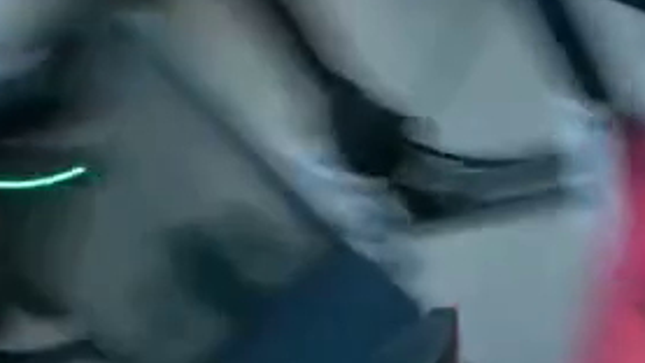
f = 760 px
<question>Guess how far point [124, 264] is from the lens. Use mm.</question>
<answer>1428 millimeters</answer>
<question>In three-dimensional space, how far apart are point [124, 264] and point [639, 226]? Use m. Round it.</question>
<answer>1.07 meters</answer>
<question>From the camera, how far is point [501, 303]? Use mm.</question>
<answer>1922 millimeters</answer>
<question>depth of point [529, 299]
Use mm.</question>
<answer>1870 millimeters</answer>
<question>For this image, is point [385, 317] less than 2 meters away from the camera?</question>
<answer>Yes</answer>
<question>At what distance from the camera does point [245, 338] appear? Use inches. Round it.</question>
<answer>57 inches</answer>
